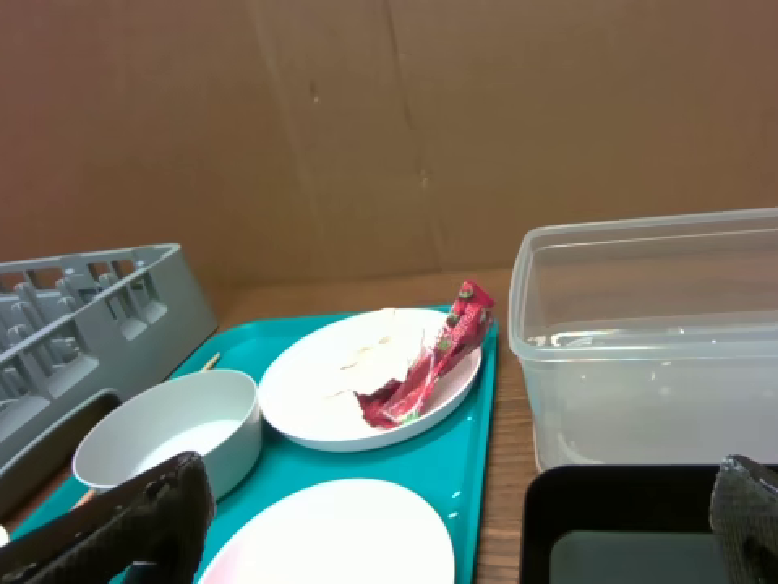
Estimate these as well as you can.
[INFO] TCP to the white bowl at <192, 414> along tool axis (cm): 26.6
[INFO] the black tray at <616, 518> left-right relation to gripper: right
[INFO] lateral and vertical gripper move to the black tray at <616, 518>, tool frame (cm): 8.5 right / 16.1 down
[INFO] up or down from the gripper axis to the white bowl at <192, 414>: down
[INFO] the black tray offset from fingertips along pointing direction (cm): 13.7
